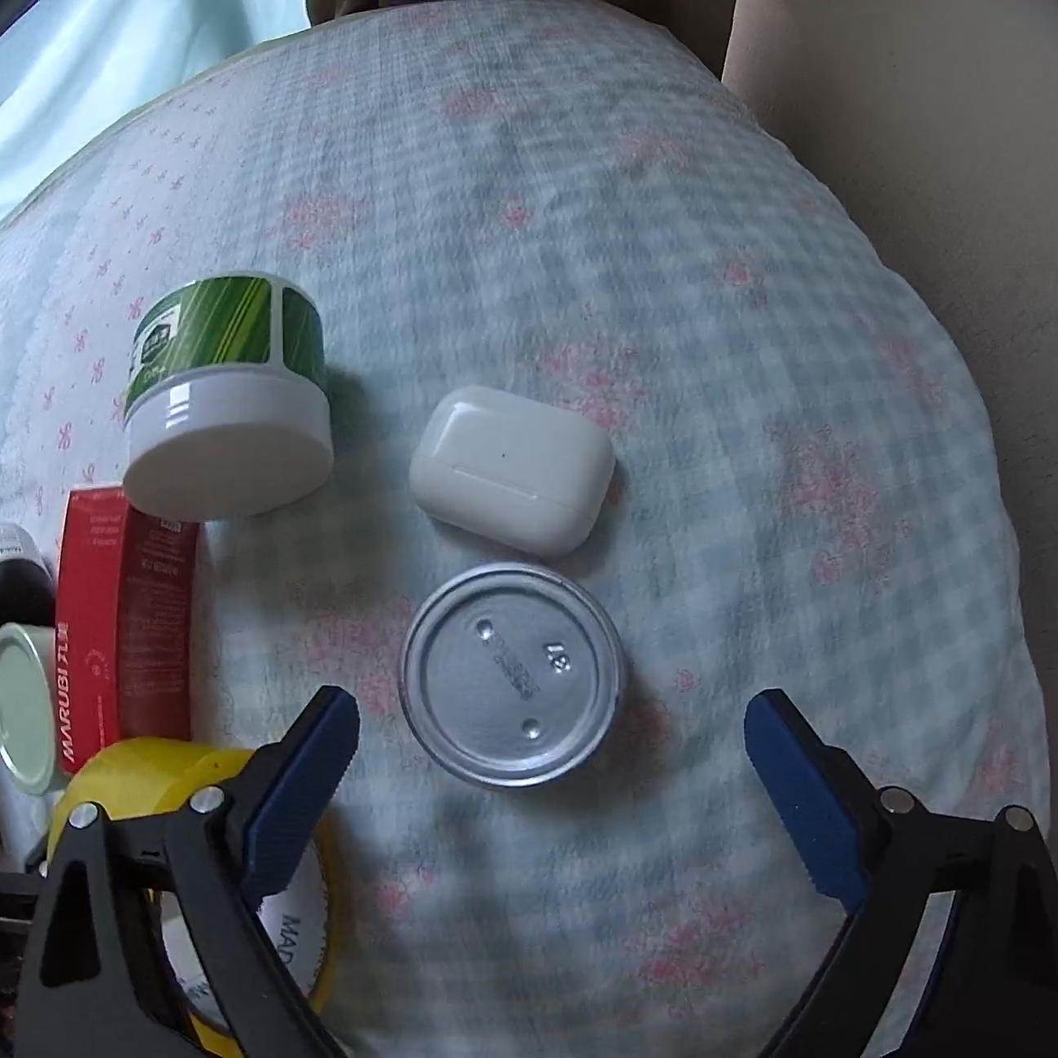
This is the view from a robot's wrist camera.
- quick check: the white earbud case or the small round silver tin closer to cam? Use a full sentence.
- Between the white earbud case and the small round silver tin, the one more in the foreground is the small round silver tin.
- please estimate depth for the pale blue checked quilt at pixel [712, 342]
Give it in centimeters. Use a full sentence.
- The distance from the camera to the pale blue checked quilt is 16.2 cm.
- Determine the physical width of the white earbud case. Give it in centimeters. Use a full sentence.
- The breadth of the white earbud case is about 5.8 cm.
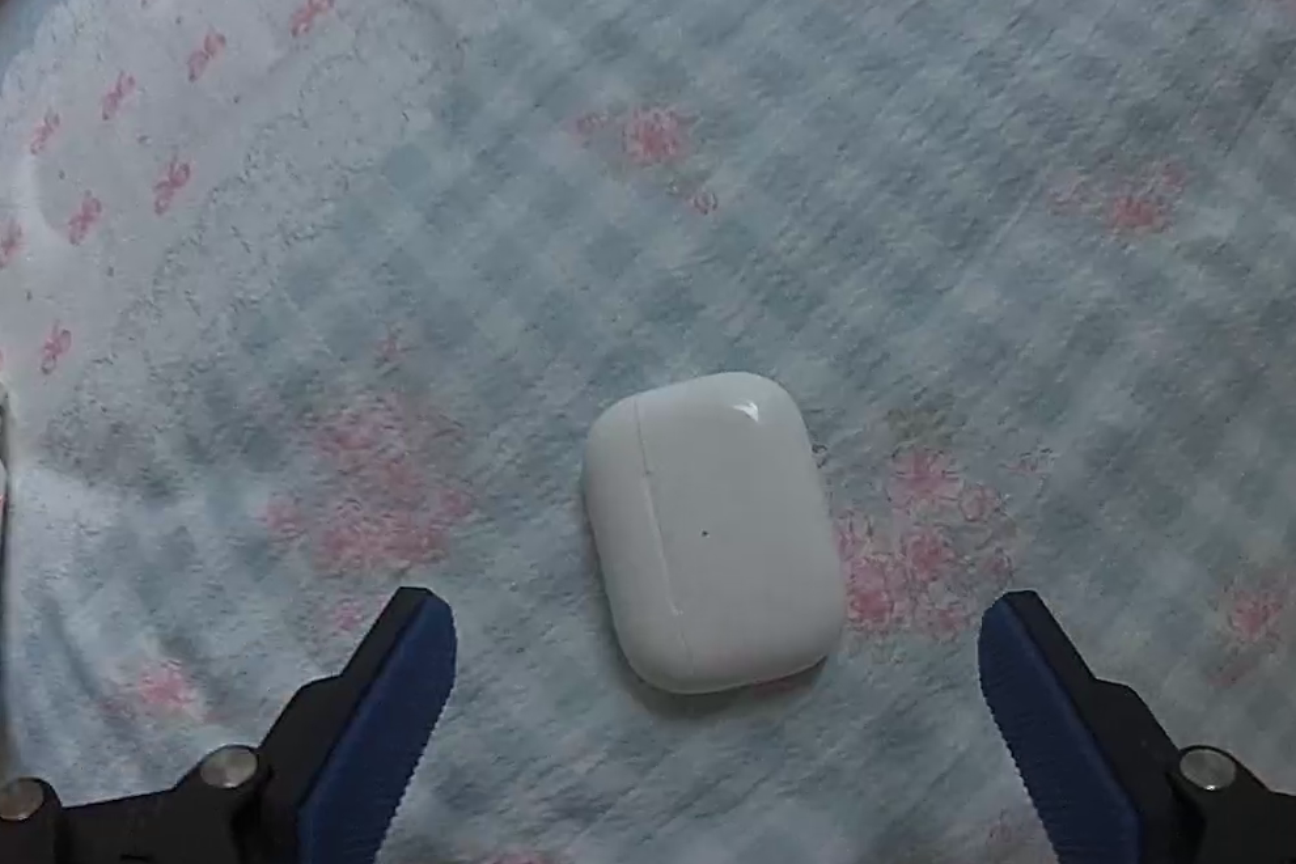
- please estimate depth for the white earbud case
Give it in centimeters. Use a full sentence.
- The distance from the camera to the white earbud case is 14.2 cm.
